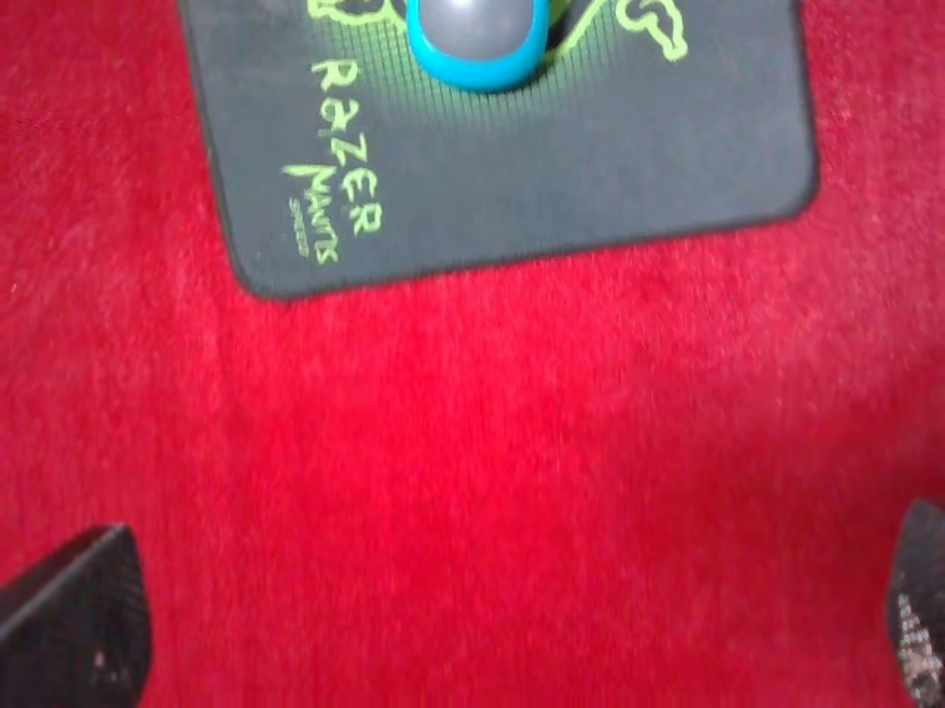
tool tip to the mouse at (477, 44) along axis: 10.0 inches
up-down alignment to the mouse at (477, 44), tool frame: 2.0 inches up
